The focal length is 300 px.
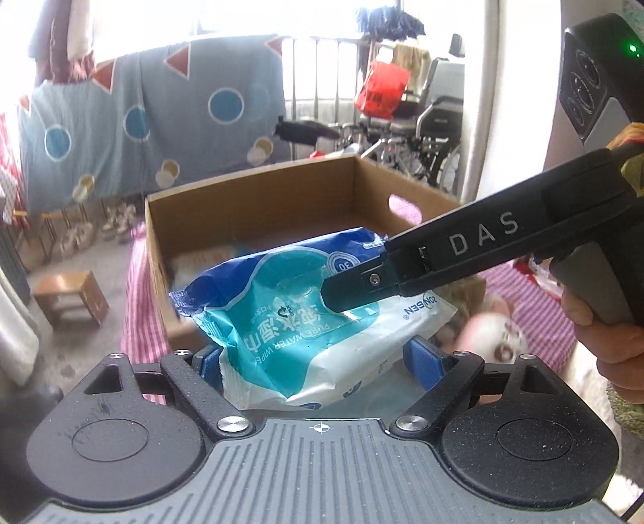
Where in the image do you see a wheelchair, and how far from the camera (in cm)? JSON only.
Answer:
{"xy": [423, 133], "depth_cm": 117.3}

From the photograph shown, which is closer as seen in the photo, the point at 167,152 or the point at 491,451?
the point at 491,451

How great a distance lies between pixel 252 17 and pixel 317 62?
0.536m

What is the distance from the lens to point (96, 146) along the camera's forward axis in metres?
1.231

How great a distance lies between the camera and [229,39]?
1240 mm

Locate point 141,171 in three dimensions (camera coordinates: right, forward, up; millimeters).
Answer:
(-1043, 1442, 539)

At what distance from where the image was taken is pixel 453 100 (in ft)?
3.597

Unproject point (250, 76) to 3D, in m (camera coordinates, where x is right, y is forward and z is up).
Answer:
(-0.410, 1.416, 1.055)

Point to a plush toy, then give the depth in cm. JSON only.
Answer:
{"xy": [495, 330], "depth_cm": 22.5}

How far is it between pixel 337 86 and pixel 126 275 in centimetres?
158.1

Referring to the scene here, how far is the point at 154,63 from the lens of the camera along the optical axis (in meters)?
1.144

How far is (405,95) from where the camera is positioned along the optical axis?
1488 millimetres

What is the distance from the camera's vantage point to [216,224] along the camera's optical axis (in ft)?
1.405

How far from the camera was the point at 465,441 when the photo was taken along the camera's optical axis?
0.052 meters

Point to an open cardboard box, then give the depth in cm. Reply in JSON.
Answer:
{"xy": [250, 210], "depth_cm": 44.8}

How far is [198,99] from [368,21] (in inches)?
39.48

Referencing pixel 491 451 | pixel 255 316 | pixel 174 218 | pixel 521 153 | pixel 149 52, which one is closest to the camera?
pixel 491 451

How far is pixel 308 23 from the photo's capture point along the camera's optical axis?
1.515m

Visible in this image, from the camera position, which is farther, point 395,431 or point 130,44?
point 130,44

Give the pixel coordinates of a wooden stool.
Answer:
(70, 298)

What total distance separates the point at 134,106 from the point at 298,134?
0.942m
